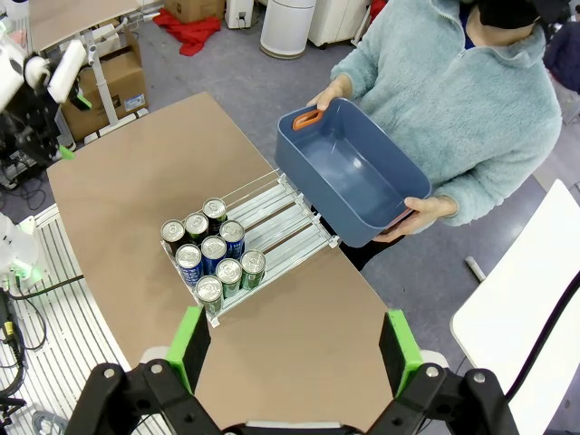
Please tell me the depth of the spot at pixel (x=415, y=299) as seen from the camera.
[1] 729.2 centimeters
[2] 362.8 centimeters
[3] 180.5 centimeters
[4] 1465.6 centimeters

[3]

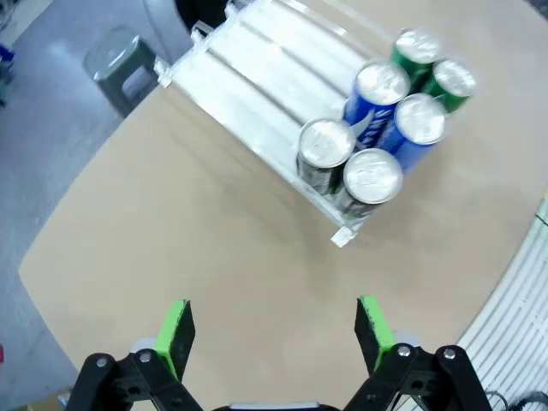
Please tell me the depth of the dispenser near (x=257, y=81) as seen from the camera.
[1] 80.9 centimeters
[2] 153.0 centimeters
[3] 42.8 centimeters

[3]

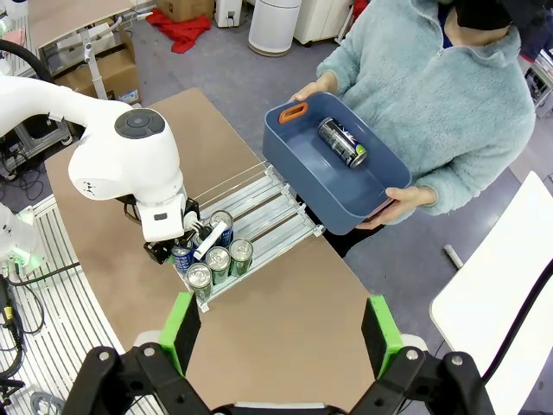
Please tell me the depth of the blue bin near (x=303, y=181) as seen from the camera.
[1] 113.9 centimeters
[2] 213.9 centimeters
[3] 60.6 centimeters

[3]

